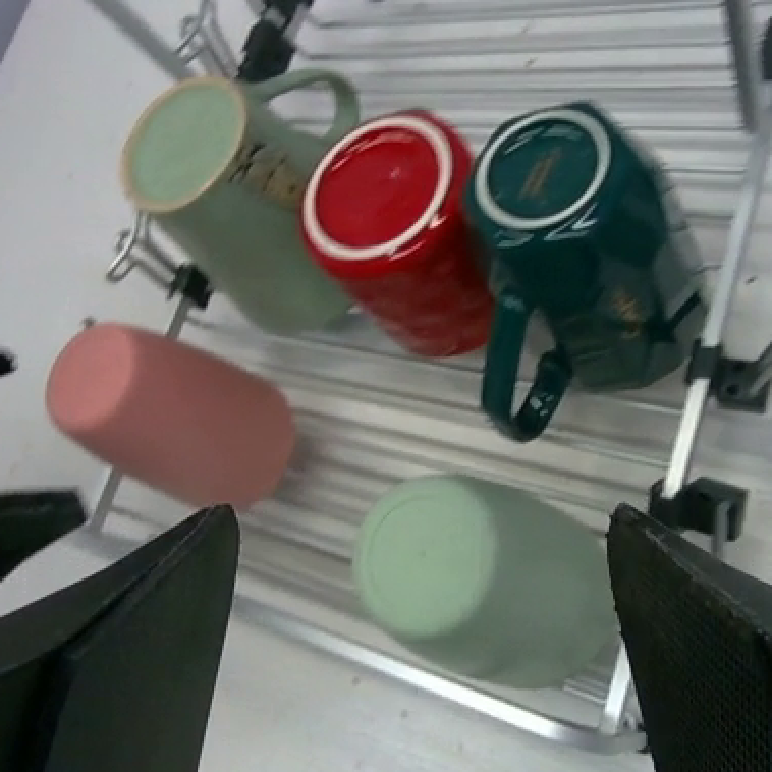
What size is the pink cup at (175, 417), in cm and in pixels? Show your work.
Real span ~ 12.0 cm
Edge pixels: (56, 360), (284, 469)
Span in the image = sqrt((284 - 56)**2 + (469 - 360)**2) = 253 px
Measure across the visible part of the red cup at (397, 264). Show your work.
Real span ~ 10.7 cm
Edge pixels: (376, 120), (410, 351)
Span in the image = sqrt((410 - 376)**2 + (351 - 120)**2) = 233 px
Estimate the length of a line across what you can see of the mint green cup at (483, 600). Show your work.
Real span ~ 6.6 cm
Edge pixels: (466, 677), (510, 488)
Span in the image = sqrt((510 - 466)**2 + (677 - 488)**2) = 194 px
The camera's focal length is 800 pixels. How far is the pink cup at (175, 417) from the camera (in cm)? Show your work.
Depth = focal length * real span / span in the image = 800 * 12.0 / 253 = 37.9 cm
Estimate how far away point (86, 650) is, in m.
0.083
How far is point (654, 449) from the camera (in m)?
0.384
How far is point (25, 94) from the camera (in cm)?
73.1
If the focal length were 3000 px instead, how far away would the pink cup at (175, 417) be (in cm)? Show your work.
Depth = focal length * real span / span in the image = 3000 * 12.0 / 253 = 142.3 cm
